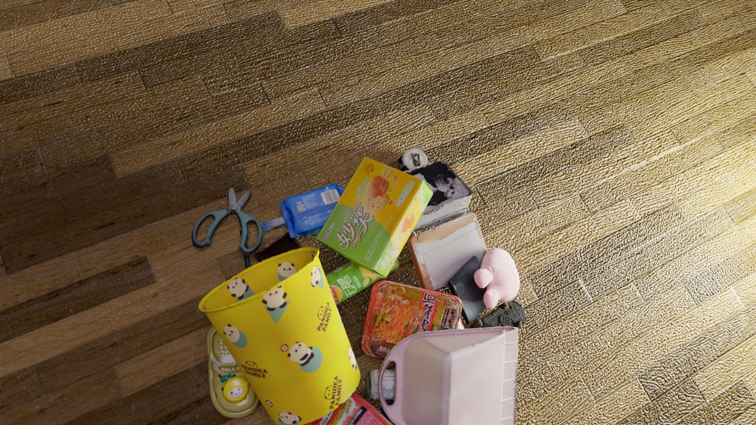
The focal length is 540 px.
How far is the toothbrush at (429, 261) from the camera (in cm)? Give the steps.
Edge pixels: (424, 230), (443, 286)
Actual size parallel to the image plane ≈ 13.4 cm
Apparent size = √((443 − 424)² + (286 − 230)²) = 59 px
Distance = focal length × actual size ÷ apparent size = 540 × 13.4 ÷ 59 = 122.6 cm
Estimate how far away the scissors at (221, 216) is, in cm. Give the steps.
Edge pixels: (191, 233), (263, 233)
Actual size parallel to the image plane ≈ 15.4 cm
Apparent size = 263 − 191 = 72 px
Distance = focal length × actual size ÷ apparent size = 540 × 15.4 ÷ 72 = 115.5 cm
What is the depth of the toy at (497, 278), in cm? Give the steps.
Edge pixels: (487, 251), (508, 301)
Actual size parallel to the image plane ≈ 12.0 cm
Apparent size = √((508 − 487)² + (301 − 251)²) = 54 px
Distance = focal length × actual size ÷ apparent size = 540 × 12.0 ÷ 54 = 120.0 cm
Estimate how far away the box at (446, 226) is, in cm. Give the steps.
Edge pixels: (413, 169), (444, 286)
Actual size parallel to the image plane ≈ 26.9 cm
Apparent size = √((444 − 413)² + (286 − 169)²) = 121 px
Distance = focal length × actual size ÷ apparent size = 540 × 26.9 ÷ 121 = 120.0 cm
